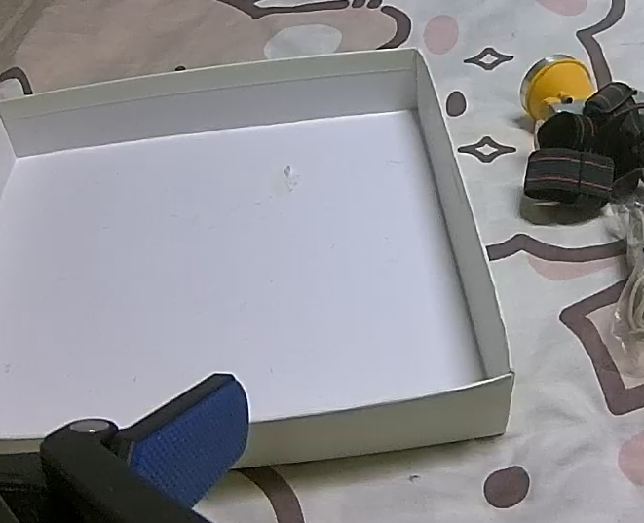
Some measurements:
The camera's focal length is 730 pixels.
**Question:** How much distance separates the camera from the black strap at (x=573, y=125) (cm)?
**Answer:** 39.6

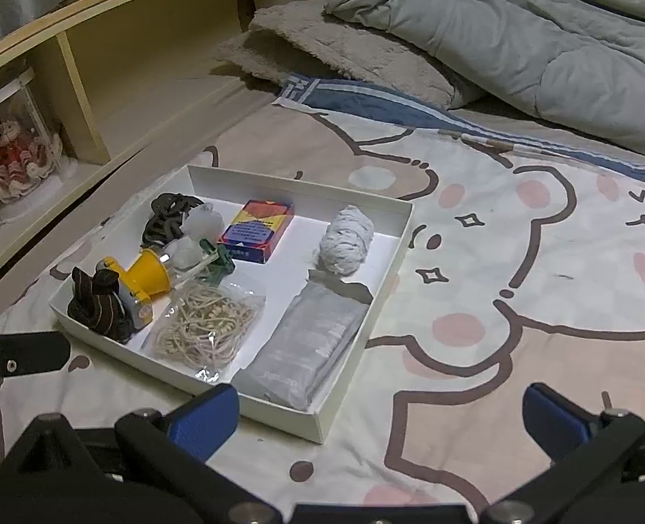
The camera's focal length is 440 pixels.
**Question:** How much distance separates the camera from the colourful card box at (x=256, y=228) (cm)?
**Answer:** 49.9

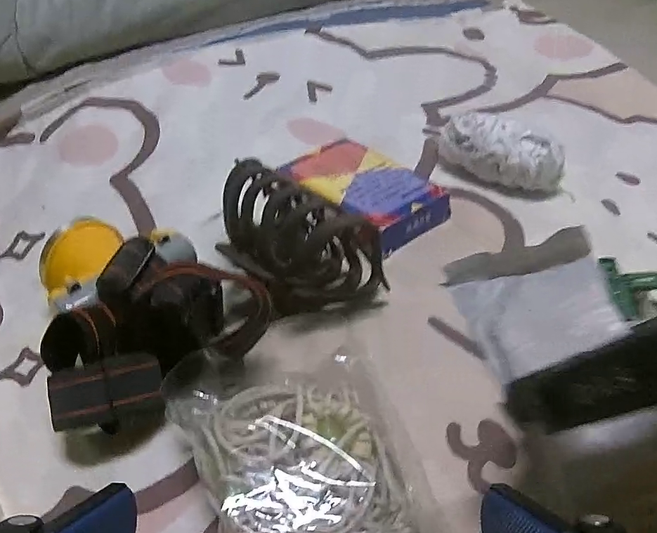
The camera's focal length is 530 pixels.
**Question:** How much distance separates the camera from point (x=310, y=329) (cm)?
**Answer:** 24.4

